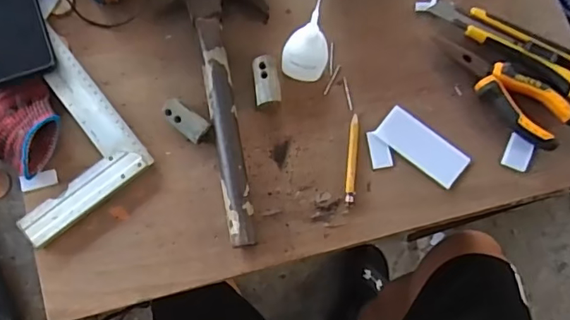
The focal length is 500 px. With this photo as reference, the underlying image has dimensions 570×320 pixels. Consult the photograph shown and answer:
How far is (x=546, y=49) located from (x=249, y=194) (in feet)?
1.065

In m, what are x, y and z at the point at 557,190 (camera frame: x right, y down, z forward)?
(0.262, 0.034, 0.541)

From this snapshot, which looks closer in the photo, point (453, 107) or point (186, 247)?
point (186, 247)

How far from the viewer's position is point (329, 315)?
1182 millimetres

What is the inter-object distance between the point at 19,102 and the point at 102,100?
0.090 metres

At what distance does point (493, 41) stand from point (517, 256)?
87.9cm

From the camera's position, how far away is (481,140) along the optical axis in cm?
54.8

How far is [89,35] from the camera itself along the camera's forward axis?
21.70 inches

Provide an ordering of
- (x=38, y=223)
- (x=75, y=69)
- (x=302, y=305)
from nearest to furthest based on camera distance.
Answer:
(x=38, y=223) → (x=75, y=69) → (x=302, y=305)

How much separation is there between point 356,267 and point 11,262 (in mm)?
847

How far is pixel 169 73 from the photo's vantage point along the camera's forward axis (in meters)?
0.546

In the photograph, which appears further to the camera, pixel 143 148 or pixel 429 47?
pixel 429 47

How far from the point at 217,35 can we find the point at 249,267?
24.5 centimetres

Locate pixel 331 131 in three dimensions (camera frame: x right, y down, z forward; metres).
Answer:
(0.044, -0.027, 0.543)

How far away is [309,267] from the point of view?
47.42 inches

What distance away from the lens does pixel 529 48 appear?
563 mm

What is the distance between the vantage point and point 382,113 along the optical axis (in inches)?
21.67

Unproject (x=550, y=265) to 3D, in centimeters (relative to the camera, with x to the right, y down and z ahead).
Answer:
(61.0, 25.5, 126.5)

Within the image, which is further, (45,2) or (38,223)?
(45,2)

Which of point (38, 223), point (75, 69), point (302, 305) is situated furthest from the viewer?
point (302, 305)

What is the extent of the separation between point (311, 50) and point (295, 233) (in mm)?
178

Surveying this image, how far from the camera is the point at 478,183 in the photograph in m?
0.535

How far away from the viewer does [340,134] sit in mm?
542
